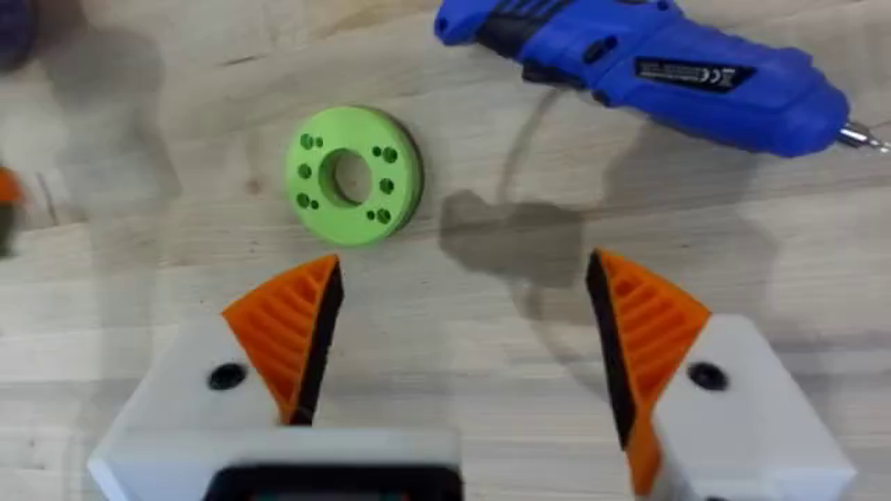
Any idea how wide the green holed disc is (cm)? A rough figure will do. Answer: I'd estimate 9 centimeters.
